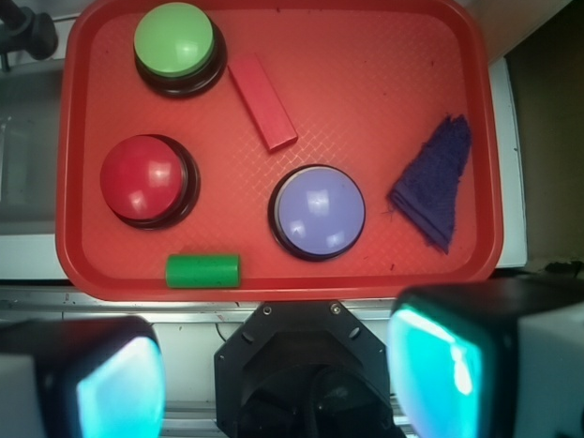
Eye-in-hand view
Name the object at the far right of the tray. A folded dark blue cloth.
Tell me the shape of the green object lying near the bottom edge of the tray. It is shaped like a cylinder.
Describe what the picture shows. A red tray holds green, red and purple dome buttons with black bases, a red block, a green cylinder and a dark blue cloth, with parts of a gripper visible at the bottom.
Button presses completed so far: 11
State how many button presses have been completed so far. 11 button presses have been completed so far.
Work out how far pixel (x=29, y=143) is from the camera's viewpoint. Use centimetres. around 27.6 centimetres
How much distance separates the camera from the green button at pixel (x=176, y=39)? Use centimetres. around 25.2 centimetres
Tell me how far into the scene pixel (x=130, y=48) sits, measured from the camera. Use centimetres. around 28.5 centimetres
